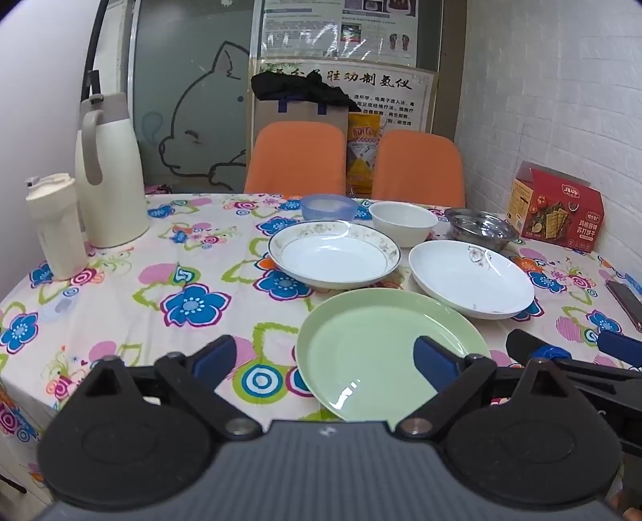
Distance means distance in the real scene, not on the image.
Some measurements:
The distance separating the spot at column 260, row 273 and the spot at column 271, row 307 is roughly seven centimetres.
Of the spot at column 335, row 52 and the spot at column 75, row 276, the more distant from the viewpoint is the spot at column 335, row 52.
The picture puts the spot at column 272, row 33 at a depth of one hundred fifteen centimetres.
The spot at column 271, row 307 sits thirty-two centimetres from the camera.
